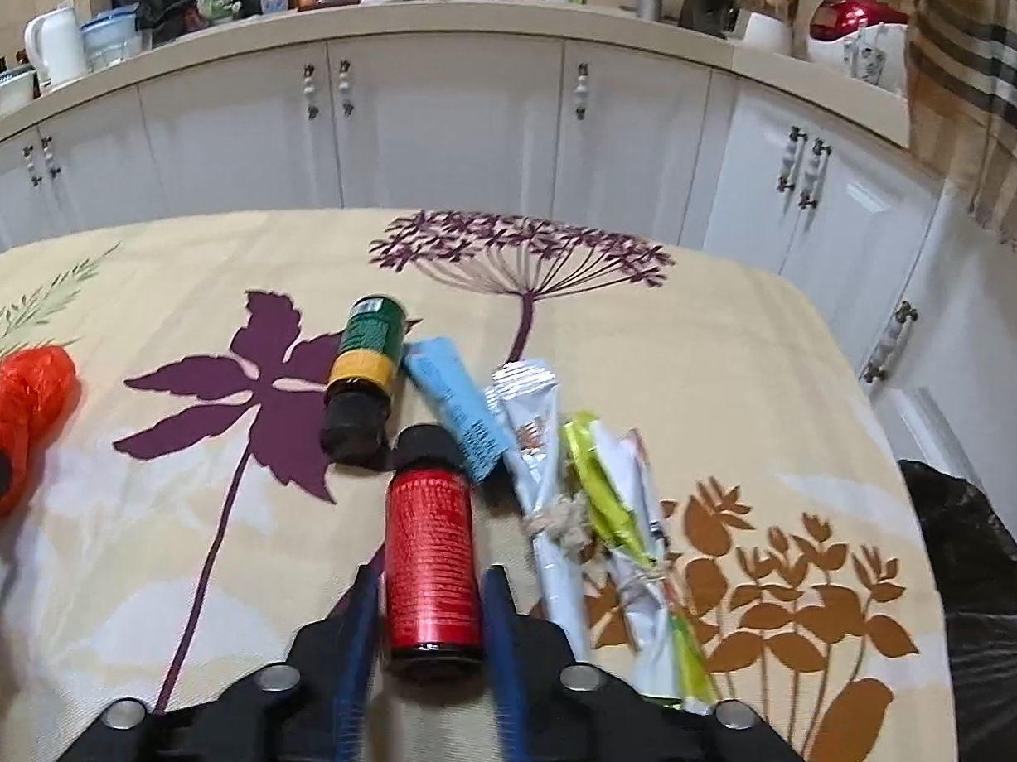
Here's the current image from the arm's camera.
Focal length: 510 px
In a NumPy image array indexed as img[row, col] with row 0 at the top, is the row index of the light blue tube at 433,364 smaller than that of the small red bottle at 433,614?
yes

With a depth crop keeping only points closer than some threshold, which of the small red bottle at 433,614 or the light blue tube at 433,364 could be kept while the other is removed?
the small red bottle

